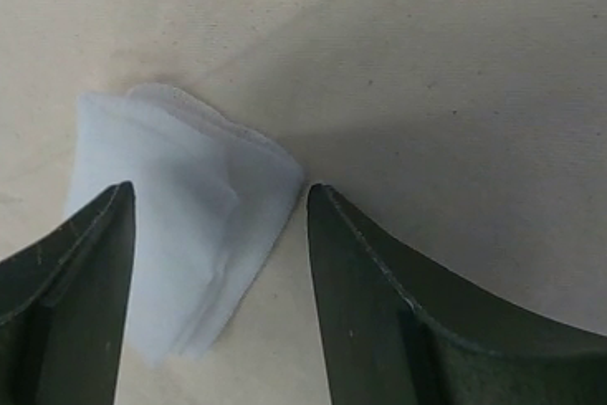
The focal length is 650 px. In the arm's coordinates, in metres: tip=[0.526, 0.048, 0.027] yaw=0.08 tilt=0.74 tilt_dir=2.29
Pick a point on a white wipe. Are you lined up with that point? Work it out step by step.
White wipe: at (215, 182)
Going straight down, the gripper lands at: (236, 188)
Offset right in the image ≈ -0.006 m
Offset up in the image ≈ 0.000 m
Image right, in the arm's axes = (cos(yaw), sin(yaw)) = (cos(0.08), sin(0.08)) = (0.997, 0.080)
Image up, in the arm's axes = (-sin(yaw), cos(yaw)) = (-0.080, 0.997)
Move = offset right * image right + offset up * image up = -0.006 * (0.997, 0.080) + 0.000 * (-0.080, 0.997) = (-0.006, 0.000) m
Target = tip + move = (0.526, 0.048) + (-0.006, 0.000) = (0.520, 0.048) m
Length of the move = sqrt((-0.006)^2 + 0.000^2) = 0.006 m
Lined up (within 0.02 m)? 0.006 < 0.02, so yes
